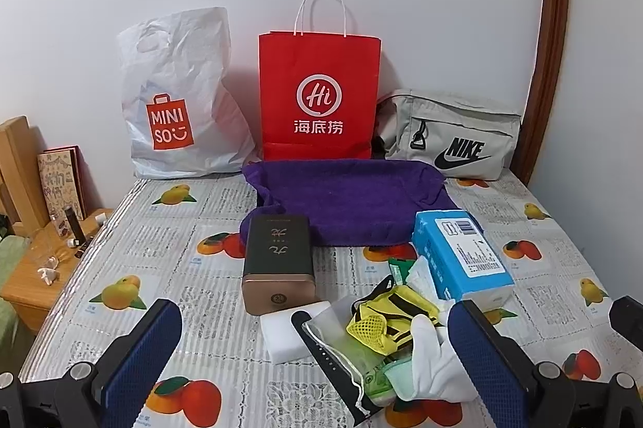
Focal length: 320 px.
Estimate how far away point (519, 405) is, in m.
0.06
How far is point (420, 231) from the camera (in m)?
0.44
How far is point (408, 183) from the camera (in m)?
0.62
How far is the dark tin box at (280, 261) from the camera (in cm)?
36.1
